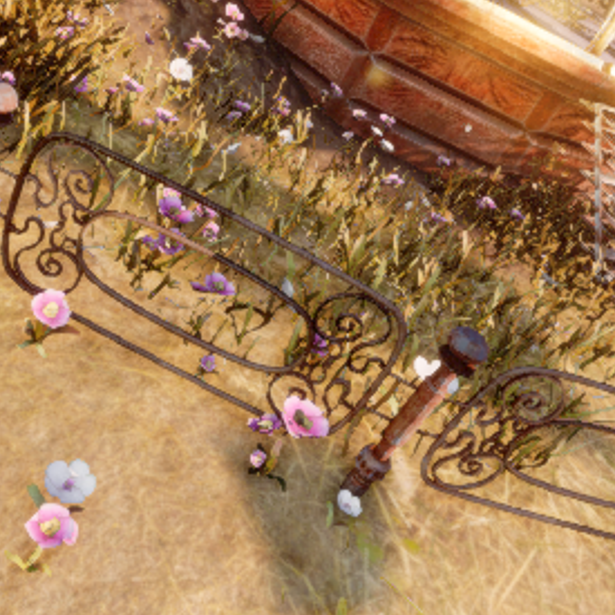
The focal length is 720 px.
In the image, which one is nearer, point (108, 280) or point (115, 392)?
point (115, 392)

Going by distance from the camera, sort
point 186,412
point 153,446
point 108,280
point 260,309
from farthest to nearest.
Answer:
point 260,309 → point 108,280 → point 186,412 → point 153,446

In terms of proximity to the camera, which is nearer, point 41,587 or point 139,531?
point 41,587

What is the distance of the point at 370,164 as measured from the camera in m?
6.98

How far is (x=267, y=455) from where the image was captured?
321 centimetres

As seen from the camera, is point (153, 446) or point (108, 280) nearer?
point (153, 446)

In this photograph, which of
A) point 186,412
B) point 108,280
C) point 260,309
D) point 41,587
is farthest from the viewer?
point 260,309

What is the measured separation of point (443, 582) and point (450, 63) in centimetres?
531

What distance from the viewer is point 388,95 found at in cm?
727

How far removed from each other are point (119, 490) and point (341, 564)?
93cm

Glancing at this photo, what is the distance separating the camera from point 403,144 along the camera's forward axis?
757 cm

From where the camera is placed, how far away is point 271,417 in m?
2.98

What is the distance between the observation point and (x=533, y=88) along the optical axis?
23.2 ft

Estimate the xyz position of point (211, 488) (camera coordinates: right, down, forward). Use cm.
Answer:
(-39, 70, 296)

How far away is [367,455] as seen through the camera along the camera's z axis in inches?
123

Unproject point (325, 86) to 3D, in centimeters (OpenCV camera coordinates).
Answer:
(18, -240, 746)

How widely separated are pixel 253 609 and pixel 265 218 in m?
2.86

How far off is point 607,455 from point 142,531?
9.77 ft

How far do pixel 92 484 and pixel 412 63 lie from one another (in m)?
5.86

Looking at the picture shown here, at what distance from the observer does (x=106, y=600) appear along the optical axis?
2461 millimetres

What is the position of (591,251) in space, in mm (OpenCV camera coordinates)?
(2638, -568, 6874)

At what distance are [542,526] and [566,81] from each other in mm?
4609

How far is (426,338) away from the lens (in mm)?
4610
